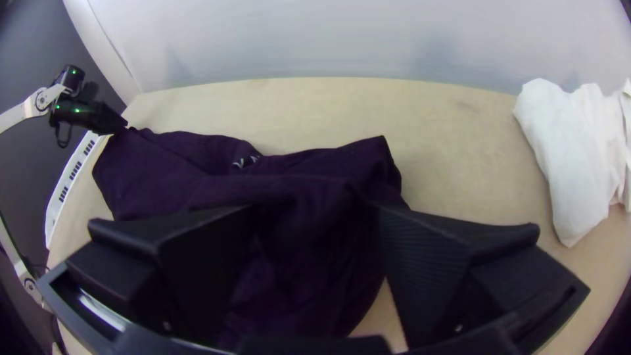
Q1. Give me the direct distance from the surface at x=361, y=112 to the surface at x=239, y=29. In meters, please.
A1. approx. 0.367 m

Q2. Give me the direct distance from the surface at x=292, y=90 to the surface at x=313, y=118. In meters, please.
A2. approx. 0.075 m

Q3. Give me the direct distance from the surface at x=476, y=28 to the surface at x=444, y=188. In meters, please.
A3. approx. 0.289 m

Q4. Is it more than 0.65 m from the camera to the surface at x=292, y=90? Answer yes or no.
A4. no

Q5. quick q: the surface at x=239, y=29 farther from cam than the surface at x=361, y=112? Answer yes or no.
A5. yes

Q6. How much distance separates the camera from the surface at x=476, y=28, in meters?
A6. approx. 0.256 m

